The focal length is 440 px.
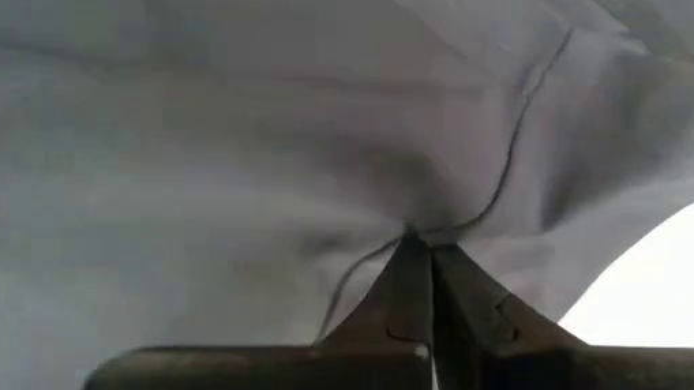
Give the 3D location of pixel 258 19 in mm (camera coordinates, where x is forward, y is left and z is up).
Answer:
(83, 16, 33)

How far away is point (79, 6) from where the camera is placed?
7.7 centimetres

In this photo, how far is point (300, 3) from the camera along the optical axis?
8.3 centimetres

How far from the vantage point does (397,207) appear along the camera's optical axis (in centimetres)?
10.7

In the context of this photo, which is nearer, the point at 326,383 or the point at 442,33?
the point at 326,383

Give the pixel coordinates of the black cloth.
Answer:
(413, 229)

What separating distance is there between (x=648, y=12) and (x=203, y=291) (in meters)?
0.122

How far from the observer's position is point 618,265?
4.92 inches

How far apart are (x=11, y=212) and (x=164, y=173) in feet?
0.094

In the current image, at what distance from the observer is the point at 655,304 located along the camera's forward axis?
0.131m

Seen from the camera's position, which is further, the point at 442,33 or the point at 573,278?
the point at 573,278

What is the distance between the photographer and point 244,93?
0.300 ft

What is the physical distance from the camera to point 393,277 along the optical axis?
79 mm

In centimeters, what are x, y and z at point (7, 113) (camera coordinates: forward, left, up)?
(8.2, 6.0, 1.4)

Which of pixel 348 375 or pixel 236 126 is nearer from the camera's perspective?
pixel 348 375

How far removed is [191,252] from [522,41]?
88 millimetres

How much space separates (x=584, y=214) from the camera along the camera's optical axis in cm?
11.5
